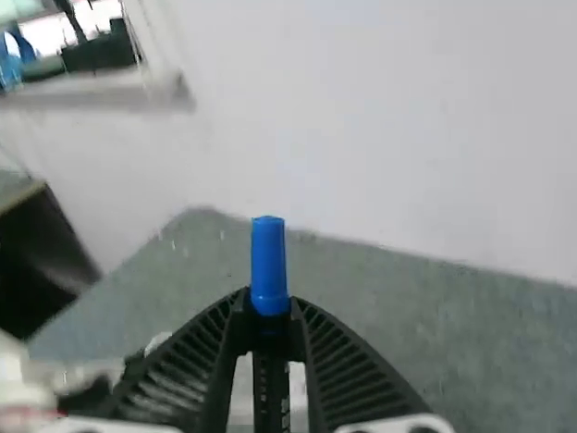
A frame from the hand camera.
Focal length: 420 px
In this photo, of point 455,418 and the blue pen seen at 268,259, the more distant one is point 455,418.
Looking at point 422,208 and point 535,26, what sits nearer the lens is point 535,26.
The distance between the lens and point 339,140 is 54.7 centimeters.
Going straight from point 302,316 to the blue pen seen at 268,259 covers 1.9 centimeters.
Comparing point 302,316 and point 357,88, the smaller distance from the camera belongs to point 302,316.
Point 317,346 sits 10.1 centimeters from the camera.
